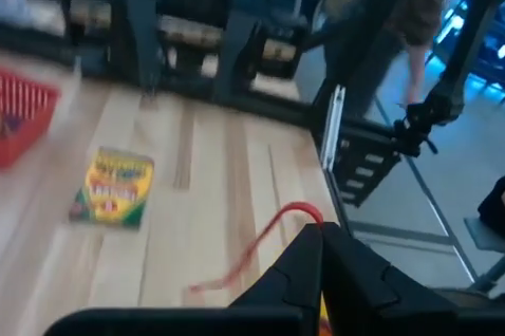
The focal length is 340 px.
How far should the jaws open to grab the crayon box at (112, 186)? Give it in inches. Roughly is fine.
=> 3 inches.
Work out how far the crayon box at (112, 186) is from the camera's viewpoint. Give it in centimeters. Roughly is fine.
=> 41 centimeters.
